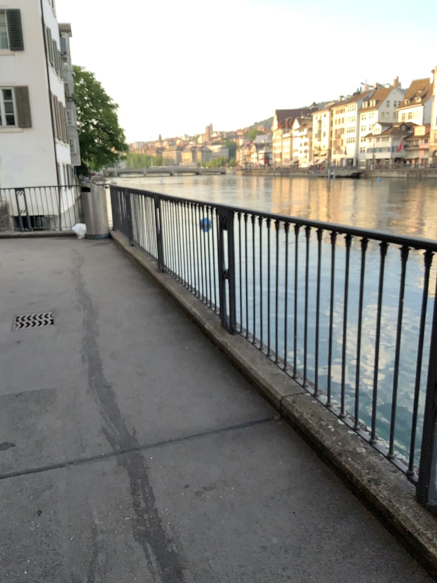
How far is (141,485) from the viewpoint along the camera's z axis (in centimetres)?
226

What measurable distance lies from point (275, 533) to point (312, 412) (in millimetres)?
766

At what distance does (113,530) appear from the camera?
1982mm

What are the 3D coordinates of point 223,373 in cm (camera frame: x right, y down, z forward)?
(3, 59, 346)

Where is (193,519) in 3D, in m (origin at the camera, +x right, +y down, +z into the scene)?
(-0.11, 0.95, 2.04)

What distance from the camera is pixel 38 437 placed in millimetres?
2689

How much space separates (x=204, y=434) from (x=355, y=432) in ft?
2.63

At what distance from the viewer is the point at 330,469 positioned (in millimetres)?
2324

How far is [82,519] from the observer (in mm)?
2053

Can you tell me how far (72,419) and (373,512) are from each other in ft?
5.65

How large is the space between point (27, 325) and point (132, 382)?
189 centimetres

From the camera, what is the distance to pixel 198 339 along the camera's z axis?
4.17m

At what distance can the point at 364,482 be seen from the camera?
6.74 ft

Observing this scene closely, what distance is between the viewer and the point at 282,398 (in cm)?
279

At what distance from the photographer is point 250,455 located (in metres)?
2.46

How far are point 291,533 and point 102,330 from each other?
2942 millimetres

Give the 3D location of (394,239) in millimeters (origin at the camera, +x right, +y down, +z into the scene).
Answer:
(664, -193, 1866)
